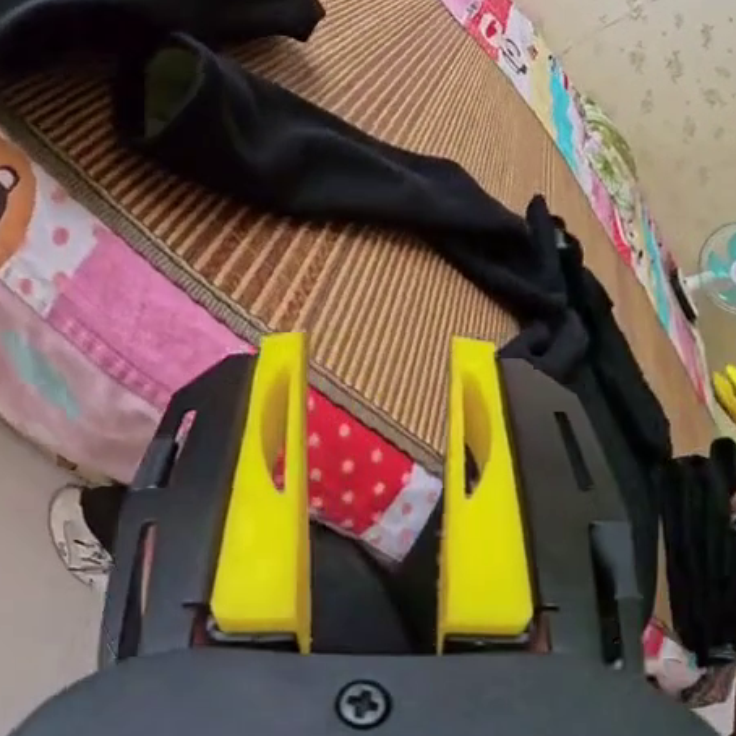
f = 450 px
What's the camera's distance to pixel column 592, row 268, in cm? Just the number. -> 83.2
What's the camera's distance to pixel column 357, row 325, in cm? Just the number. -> 33.0
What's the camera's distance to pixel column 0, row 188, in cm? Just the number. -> 18.4
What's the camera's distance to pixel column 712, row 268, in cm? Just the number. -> 157.4
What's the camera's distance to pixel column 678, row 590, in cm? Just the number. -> 69.5
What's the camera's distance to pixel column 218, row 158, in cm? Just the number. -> 24.7
